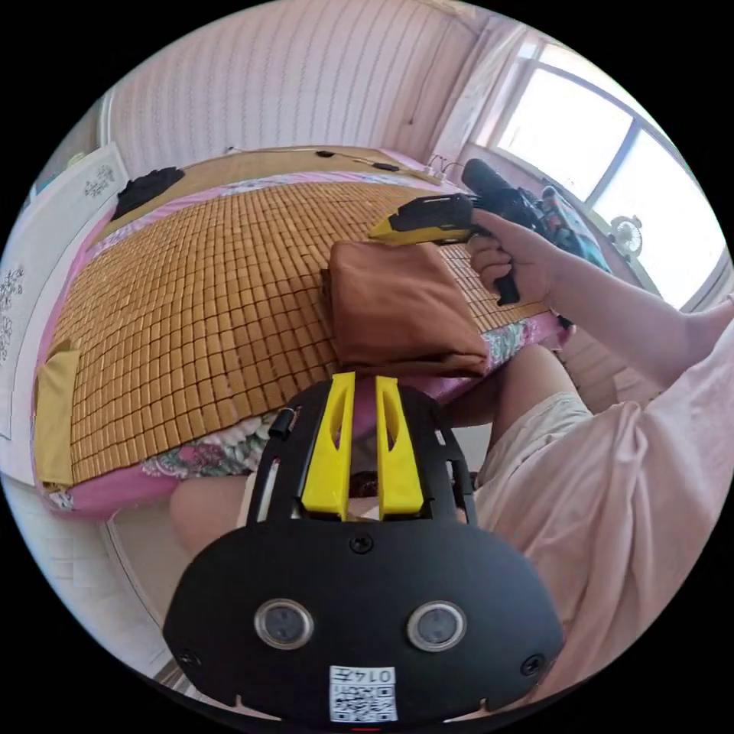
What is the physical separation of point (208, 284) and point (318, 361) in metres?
0.318

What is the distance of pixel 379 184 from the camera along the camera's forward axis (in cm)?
78.9

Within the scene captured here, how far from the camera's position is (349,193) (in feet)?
2.200

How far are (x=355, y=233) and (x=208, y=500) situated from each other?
2.307ft

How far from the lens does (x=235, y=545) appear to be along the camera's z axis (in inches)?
1.60

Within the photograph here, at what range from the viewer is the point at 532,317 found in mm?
560

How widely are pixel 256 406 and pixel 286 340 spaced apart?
0.404ft

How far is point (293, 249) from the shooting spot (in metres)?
0.461

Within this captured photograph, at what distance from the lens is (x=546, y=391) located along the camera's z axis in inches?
13.72

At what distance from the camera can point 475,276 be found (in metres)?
0.565

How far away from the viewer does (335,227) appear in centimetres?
54.1

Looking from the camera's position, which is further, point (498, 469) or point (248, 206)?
point (248, 206)

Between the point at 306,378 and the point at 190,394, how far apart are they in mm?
196

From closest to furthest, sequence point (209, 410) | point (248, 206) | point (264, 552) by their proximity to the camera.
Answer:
1. point (264, 552)
2. point (209, 410)
3. point (248, 206)

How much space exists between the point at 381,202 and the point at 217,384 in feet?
2.740

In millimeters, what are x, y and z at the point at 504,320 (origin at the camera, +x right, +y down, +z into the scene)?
(370, -146, 509)

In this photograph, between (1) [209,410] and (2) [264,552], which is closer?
(2) [264,552]

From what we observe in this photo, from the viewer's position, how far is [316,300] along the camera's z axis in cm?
40.0

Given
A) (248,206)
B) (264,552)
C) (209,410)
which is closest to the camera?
(264,552)

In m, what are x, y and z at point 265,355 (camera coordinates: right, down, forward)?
(-0.171, -0.032, 0.332)

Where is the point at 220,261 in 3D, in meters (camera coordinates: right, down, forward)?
(-0.356, -0.272, 0.401)

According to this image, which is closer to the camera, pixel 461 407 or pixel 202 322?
pixel 202 322

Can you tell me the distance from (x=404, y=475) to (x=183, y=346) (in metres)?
0.421
